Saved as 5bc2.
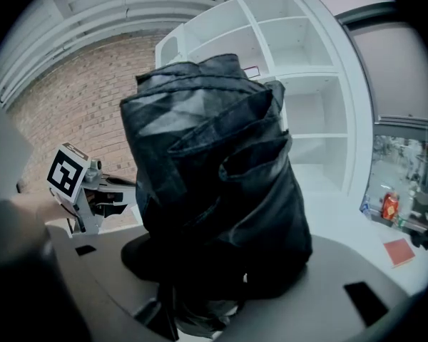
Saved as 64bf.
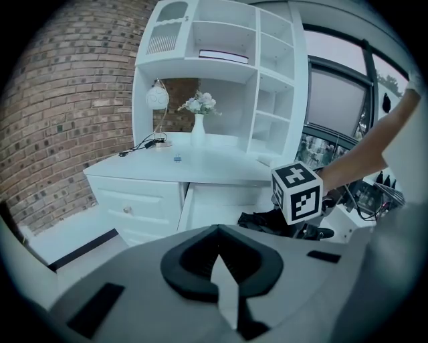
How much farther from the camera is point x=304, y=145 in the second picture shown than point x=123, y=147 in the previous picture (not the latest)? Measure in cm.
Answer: 14.5 cm.
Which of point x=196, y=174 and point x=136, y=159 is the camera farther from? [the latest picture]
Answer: Point x=136, y=159.
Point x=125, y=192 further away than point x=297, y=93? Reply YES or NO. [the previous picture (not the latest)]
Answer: NO.
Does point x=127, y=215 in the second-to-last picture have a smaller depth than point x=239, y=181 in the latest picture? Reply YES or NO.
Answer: NO.
